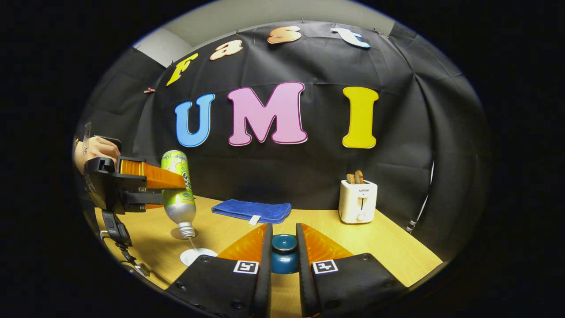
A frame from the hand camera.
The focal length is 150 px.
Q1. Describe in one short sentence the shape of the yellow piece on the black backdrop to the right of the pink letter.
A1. It is shaped like a capital letter I.

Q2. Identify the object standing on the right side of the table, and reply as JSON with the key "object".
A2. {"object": "toaster"}

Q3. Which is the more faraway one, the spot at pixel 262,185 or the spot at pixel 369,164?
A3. the spot at pixel 262,185

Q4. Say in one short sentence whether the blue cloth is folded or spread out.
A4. The blue cloth is folded.

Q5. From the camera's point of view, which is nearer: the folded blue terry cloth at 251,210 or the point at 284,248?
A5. the point at 284,248

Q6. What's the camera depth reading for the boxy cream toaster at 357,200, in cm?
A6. 43.6 centimeters

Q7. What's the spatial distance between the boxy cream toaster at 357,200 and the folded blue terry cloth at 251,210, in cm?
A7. 49.6 centimeters

